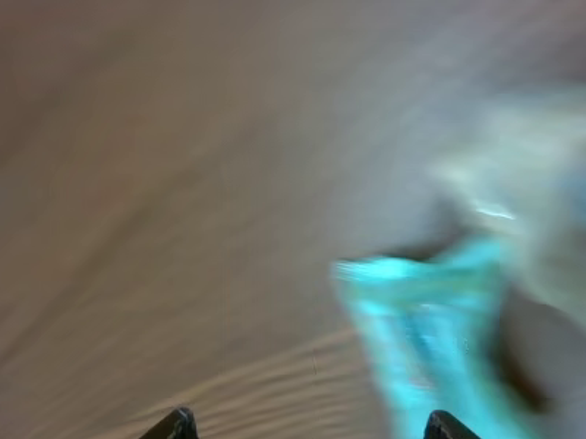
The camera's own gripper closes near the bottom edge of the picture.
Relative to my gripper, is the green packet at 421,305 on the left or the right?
right
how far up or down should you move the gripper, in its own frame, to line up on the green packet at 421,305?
down: 5.1 centimetres
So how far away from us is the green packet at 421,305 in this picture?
24.5 centimetres
